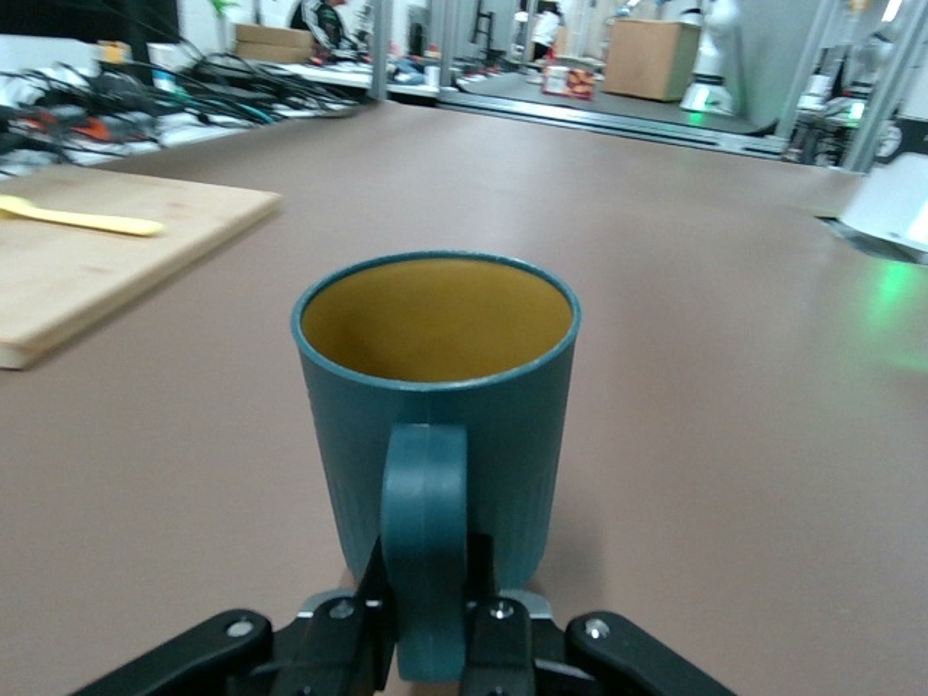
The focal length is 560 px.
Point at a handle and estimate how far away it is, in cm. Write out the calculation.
Location: (424, 503)
Edge pixels: (383, 553), (466, 553)
Apparent size = 466 − 383 = 83 px
Physical size ≈ 1.6 cm
Distance = focal length × physical size ÷ apparent size = 560 × 1.6 ÷ 83 = 10.8 cm
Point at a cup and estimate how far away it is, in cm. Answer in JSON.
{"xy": [437, 354], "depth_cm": 18.6}
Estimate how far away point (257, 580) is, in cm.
19.9
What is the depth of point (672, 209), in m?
0.756
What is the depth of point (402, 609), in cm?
11.9
